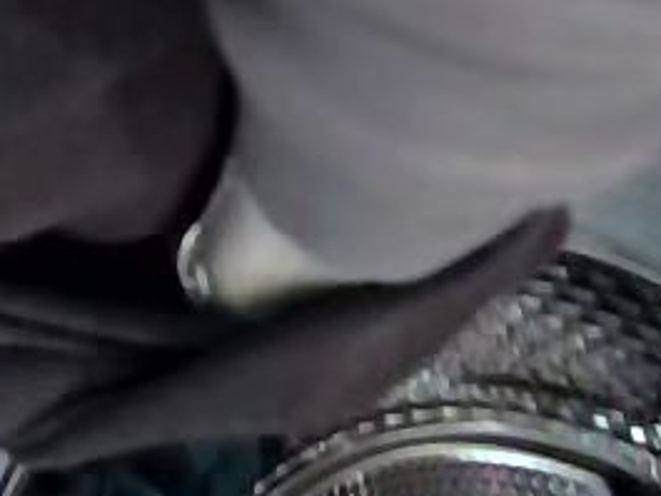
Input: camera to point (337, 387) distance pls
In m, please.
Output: 0.100 m
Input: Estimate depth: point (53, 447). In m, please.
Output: 0.099 m
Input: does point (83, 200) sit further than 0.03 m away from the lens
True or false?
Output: True
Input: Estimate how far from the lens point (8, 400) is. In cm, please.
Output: 9.5 cm
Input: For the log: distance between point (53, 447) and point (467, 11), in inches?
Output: 2.9 in
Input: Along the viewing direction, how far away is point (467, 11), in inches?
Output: 2.7 in
